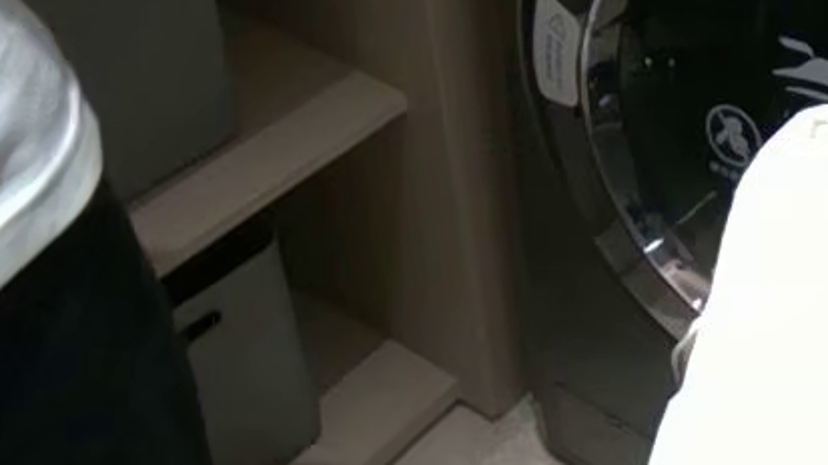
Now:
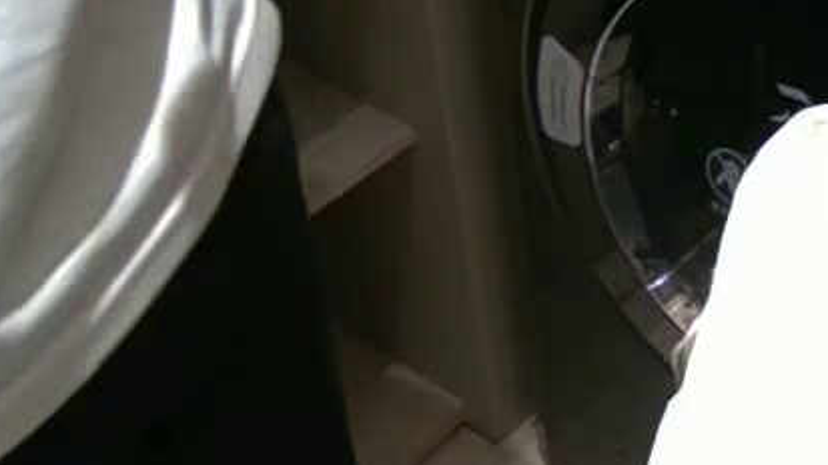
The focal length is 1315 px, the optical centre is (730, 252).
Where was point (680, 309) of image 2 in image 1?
[679, 274]
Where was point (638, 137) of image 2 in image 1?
[635, 92]
